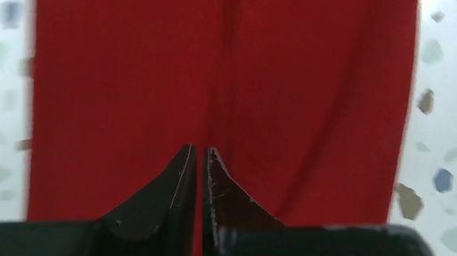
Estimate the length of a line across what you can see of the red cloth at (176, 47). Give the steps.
True size ≈ 24.1 cm
Edges: (36, 45), (413, 51)
Size in pixels = √((413 − 36)² + (51 − 45)²) = 377 px
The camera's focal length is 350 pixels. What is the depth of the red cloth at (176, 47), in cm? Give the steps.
Depth = focal length × true size / size in pixels = 350 × 24.1 / 377 = 22.4 cm
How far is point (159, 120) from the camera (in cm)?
22.0
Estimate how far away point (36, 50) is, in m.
0.236
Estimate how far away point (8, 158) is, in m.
0.250
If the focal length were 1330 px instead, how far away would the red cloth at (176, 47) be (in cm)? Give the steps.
Depth = focal length × true size / size in pixels = 1330 × 24.1 / 377 = 85.0 cm
